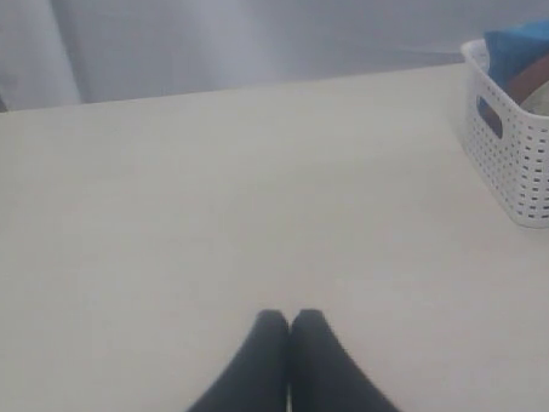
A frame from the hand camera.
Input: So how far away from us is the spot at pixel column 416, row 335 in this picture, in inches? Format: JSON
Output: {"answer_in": 13.9}
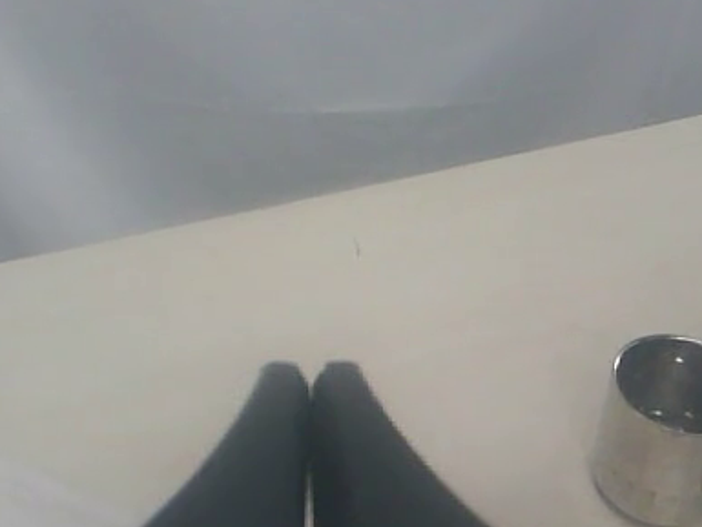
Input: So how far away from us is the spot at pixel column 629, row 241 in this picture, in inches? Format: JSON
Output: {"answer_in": 26.4}
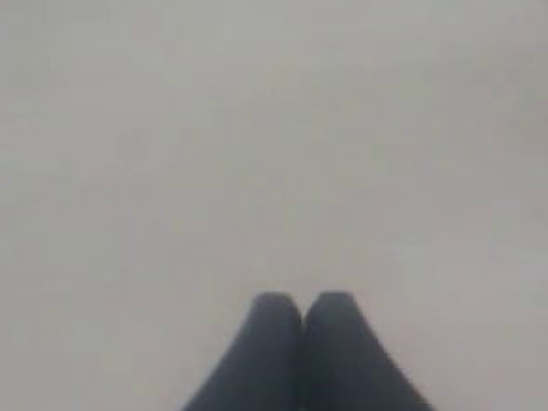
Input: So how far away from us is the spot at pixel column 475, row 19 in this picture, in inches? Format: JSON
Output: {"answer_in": 21.8}
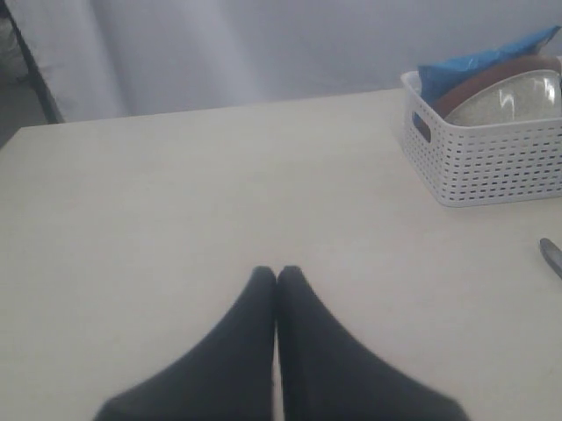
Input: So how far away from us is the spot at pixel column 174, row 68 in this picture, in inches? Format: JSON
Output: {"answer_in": 33.2}
